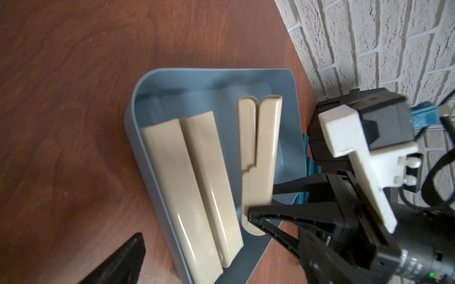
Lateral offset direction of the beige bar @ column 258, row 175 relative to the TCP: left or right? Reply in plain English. The beige bar @ column 258, row 175 lies to the gripper's right.
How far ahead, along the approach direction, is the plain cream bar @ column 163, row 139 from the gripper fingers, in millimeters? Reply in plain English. The fingertips would come level with the plain cream bar @ column 163, row 139 after a forward move of 29mm.
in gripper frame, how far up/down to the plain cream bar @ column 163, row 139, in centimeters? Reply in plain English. The TCP, moving up or down in gripper coordinates to center on the plain cream bar @ column 163, row 139, needs to go 4.5cm up.
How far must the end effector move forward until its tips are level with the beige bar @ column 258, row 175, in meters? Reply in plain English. Measured along the approach axis, the fingertips are short of the beige bar @ column 258, row 175 by 0.055m.
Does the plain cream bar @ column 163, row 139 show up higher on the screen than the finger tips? Yes.
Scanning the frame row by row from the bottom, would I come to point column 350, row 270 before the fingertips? Yes.
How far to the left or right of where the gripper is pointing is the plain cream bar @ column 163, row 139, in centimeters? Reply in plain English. Relative to the jaws, the side-to-side position of the plain cream bar @ column 163, row 139 is 3.9cm left.
